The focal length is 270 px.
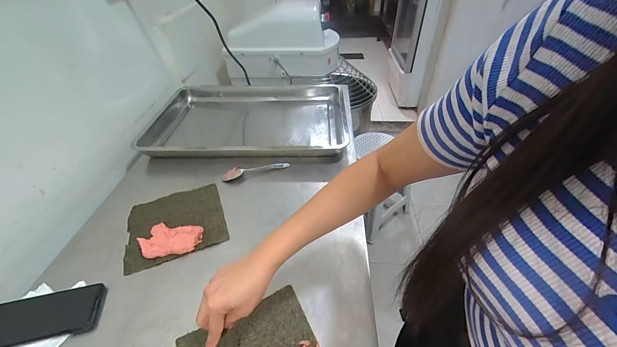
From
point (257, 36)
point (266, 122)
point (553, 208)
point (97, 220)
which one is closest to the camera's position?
point (553, 208)

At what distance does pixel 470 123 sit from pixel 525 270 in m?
0.13

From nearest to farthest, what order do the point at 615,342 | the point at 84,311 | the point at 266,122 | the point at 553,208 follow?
the point at 615,342, the point at 553,208, the point at 84,311, the point at 266,122

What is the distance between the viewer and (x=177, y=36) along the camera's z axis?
45.29 inches

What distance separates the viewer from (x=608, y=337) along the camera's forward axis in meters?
0.13

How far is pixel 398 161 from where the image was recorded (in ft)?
1.16

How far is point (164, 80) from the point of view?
37.03 inches

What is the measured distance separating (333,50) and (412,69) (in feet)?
3.15

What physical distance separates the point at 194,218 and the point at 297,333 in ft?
1.04

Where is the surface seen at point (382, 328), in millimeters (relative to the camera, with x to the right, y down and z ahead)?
(304, 639, 1125)

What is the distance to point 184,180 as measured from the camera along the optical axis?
0.73m

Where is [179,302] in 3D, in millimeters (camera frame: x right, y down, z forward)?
(-219, 219, 464)

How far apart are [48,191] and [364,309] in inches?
26.26

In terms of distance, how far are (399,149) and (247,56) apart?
1059 millimetres

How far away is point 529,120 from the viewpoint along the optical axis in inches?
6.88

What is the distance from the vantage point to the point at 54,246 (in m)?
0.56

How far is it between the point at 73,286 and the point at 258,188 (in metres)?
0.38

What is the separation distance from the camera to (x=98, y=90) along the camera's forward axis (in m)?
0.70

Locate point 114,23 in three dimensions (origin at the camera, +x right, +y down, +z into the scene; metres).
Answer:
(-0.531, -0.411, 0.745)

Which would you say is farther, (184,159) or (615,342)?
(184,159)

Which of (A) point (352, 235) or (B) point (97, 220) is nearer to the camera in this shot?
(A) point (352, 235)

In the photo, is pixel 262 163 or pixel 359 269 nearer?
pixel 359 269

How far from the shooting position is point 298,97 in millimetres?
974
